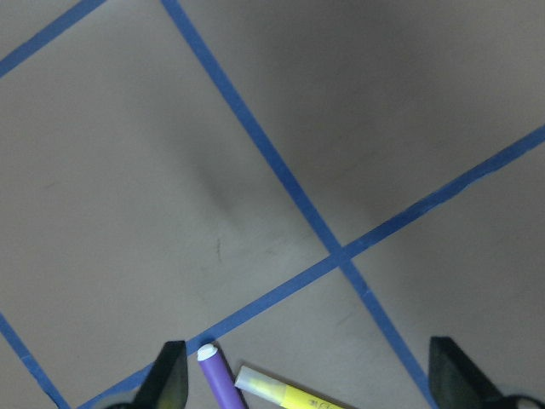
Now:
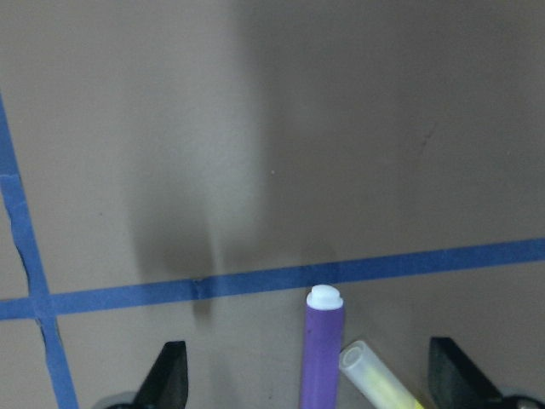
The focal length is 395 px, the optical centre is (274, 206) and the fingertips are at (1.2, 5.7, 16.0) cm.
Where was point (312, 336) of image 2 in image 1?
[207, 375]
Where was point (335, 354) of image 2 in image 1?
[226, 379]
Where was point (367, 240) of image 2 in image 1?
[216, 310]
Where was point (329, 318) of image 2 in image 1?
[212, 362]
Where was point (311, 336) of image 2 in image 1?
[206, 375]
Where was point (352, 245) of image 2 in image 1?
[210, 316]
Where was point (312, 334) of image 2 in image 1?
[207, 374]
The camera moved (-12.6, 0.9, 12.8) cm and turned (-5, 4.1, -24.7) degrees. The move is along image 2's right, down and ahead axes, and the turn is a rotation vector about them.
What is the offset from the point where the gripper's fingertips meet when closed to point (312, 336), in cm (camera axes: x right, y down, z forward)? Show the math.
Same point in image 1: (207, 375)
Lens distortion: small
Without the rotation = (207, 375) rotated by (5, -4.1, 24.7) degrees = (124, 291)
Parallax in x = 124 − 312 = -188 px
Pixels from centre = 124 − 274 = -150 px
Depth = (focal length × move right − pixels from centre × move ahead) / parallax = (395 × (-12.6) − (-150) × 12.8) / (-188) = (-4977 − (-1920)) / (-188) = -3057 / (-188) = 16.3 cm
Right of the camera = (x − centre x) × depth / focal length = (312 − 274) × 16.3 / 395 = 1.6 cm
Down from the camera = (y − centre y) × depth / focal length = (336 − 206) × 16.3 / 395 = 5.4 cm
From the fingertips = (right, down, depth) − fingertips = (1.6, 5.4, 16.3) − (1.2, 5.7, 16.0) = (0.4, -0.3, 0.3) cm
Is that point where the fingertips would close? yes
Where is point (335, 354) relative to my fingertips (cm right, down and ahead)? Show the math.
Same point in image 1: (226, 379)
Lens distortion: small
Without the rotation = (226, 379) rotated by (5, -4.1, 24.7) degrees = (140, 302)
Parallax in x = 140 − 335 = -195 px
Pixels from centre = 140 − 274 = -134 px
Depth = (focal length × move right − pixels from centre × move ahead) / parallax = (395 × (-12.6) − (-134) × 12.8) / (-195) = (-4977 − (-1715.2)) / (-195) = -3261.8 / (-195) = 16.7 cm
Right of the camera = (x − centre x) × depth / focal length = (335 − 274) × 16.7 / 395 = 2.6 cm
Down from the camera = (y − centre y) × depth / focal length = (354 − 206) × 16.7 / 395 = 6.3 cm
From the fingertips = (right, down, depth) − fingertips = (2.6, 6.3, 16.7) − (1.2, 5.7, 16.0) = (1.4, 0.6, 0.7) cm
Is that point where the fingertips would close? maybe
